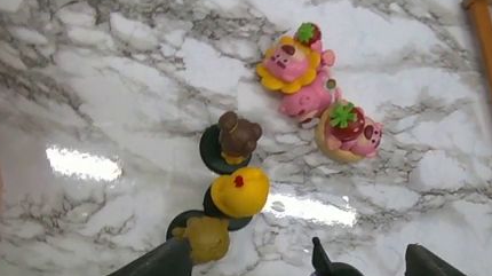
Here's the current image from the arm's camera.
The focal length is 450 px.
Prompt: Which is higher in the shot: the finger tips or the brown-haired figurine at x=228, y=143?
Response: the brown-haired figurine at x=228, y=143

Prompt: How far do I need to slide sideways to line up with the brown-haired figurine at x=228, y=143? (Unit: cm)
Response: 6.1 cm to the left

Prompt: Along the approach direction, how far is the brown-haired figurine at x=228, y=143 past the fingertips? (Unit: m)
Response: 0.178 m

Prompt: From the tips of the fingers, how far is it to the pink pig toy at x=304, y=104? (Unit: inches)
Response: 10.4 in

